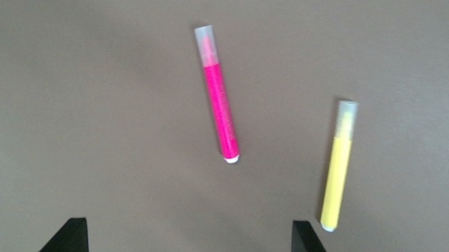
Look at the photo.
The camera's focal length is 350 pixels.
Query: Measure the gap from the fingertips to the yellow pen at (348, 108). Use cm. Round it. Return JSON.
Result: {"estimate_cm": 21}
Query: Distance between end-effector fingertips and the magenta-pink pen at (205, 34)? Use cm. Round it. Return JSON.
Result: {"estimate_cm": 19}
